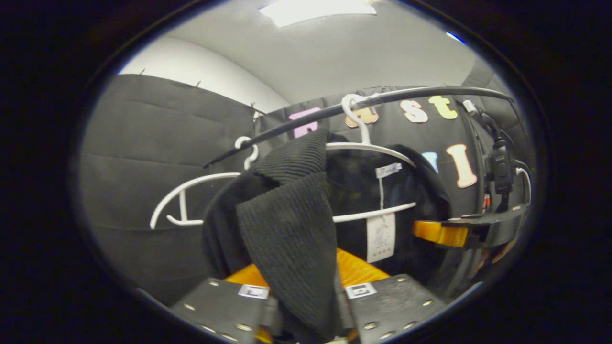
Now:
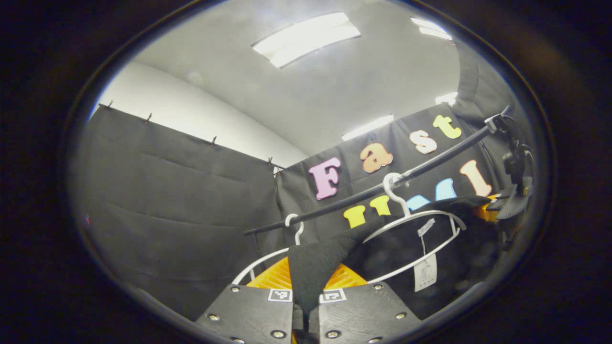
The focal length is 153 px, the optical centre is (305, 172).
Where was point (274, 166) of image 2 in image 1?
[255, 111]
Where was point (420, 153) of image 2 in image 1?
[409, 120]
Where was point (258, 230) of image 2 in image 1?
[213, 159]
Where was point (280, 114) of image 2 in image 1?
[273, 65]
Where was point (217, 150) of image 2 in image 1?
[199, 93]
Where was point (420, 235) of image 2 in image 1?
[379, 176]
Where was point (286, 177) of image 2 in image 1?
[265, 122]
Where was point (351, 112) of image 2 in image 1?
[348, 72]
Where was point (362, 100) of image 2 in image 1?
[362, 63]
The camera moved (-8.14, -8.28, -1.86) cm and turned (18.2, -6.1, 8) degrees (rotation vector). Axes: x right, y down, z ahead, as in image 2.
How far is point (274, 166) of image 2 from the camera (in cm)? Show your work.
Same point in image 1: (255, 111)
Lens distortion: too large to triangulate
Estimated depth ≈ 162.3 cm
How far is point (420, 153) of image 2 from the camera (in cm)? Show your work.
Same point in image 1: (409, 120)
Lens distortion: too large to triangulate
Estimated depth ≈ 88.2 cm
